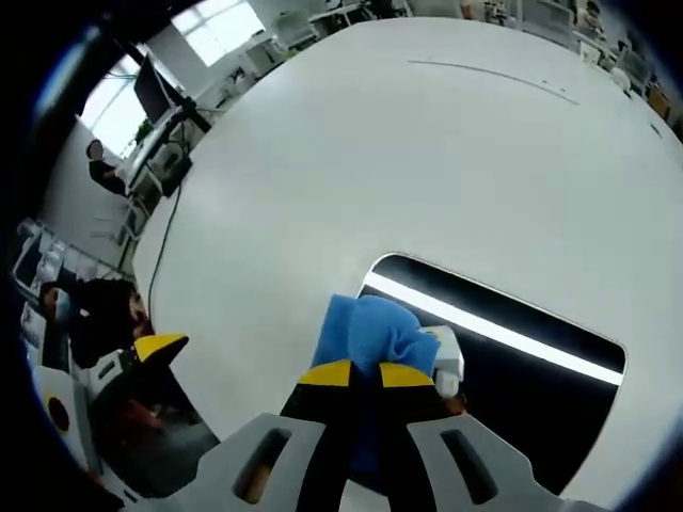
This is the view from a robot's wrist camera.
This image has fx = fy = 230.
Which one's nearer, the spot at column 391, row 88 or the spot at column 292, row 352?
1. the spot at column 391, row 88 2. the spot at column 292, row 352
2. the spot at column 292, row 352
Which one's nearer, the spot at column 304, row 283 or the spot at column 333, row 344?
1. the spot at column 333, row 344 2. the spot at column 304, row 283
1. the spot at column 333, row 344
Which one's nearer, the spot at column 406, row 319 or the spot at column 285, row 145?
1. the spot at column 406, row 319 2. the spot at column 285, row 145
1. the spot at column 406, row 319
